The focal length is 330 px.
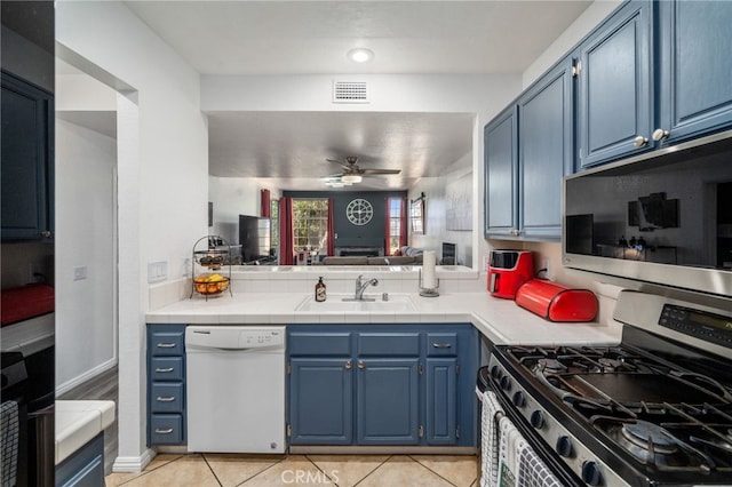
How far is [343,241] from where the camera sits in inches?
363

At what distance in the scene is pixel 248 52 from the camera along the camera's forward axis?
214cm

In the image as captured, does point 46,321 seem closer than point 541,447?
Yes

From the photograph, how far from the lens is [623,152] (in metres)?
1.20

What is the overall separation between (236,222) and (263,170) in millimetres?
1668

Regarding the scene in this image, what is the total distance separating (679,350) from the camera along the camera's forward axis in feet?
3.60

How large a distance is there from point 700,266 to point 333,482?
71.4 inches

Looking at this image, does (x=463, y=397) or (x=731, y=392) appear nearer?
(x=731, y=392)

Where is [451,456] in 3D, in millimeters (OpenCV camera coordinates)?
(500, 1252, 1921)

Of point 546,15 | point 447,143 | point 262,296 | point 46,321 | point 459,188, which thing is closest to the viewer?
point 46,321

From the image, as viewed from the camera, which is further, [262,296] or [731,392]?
[262,296]

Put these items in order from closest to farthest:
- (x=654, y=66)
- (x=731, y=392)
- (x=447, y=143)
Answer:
(x=731, y=392)
(x=654, y=66)
(x=447, y=143)

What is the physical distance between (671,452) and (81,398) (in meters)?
3.44

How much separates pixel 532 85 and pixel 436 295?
142cm

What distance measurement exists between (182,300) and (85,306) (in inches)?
51.9

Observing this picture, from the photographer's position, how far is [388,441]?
6.12ft

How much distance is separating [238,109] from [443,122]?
63.9 inches

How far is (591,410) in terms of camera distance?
0.88 metres

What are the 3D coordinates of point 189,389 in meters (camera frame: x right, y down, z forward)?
(-0.99, 0.82, 1.84)

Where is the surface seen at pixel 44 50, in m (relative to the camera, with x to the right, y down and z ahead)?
(-0.47, -0.28, 0.48)

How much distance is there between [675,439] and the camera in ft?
2.39

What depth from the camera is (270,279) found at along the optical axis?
2.46 metres

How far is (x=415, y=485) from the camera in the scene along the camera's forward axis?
1714 mm
